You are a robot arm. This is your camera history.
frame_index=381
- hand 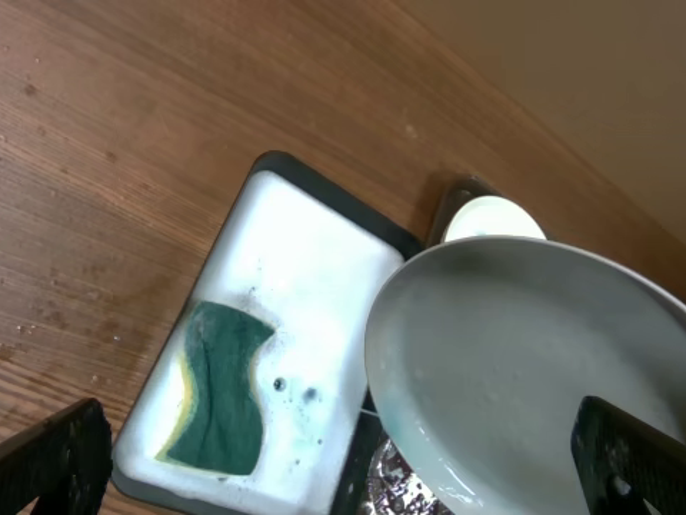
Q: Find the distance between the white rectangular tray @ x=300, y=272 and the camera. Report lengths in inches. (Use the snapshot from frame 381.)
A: approximately 15.9 inches
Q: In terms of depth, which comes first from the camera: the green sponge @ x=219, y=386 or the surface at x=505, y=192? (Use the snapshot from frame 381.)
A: the green sponge @ x=219, y=386
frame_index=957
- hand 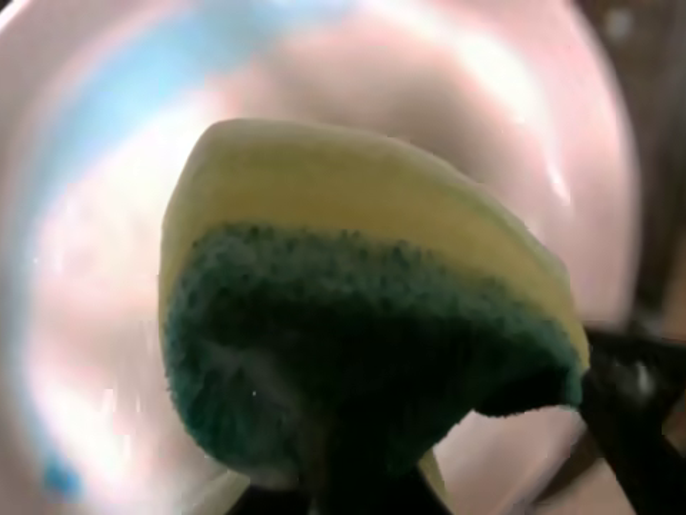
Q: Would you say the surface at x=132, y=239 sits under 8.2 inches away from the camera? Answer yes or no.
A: yes
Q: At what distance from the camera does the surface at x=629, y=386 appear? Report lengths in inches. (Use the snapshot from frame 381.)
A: approximately 8.1 inches
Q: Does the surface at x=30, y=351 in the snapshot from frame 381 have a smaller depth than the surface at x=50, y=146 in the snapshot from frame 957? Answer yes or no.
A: no
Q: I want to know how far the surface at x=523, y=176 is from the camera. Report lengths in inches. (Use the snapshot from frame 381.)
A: approximately 23.4 inches
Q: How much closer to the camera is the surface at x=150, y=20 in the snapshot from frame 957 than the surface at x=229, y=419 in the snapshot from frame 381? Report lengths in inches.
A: 9.8 inches
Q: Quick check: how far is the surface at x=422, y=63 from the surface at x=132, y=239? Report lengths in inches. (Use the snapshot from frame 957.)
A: approximately 3.4 inches
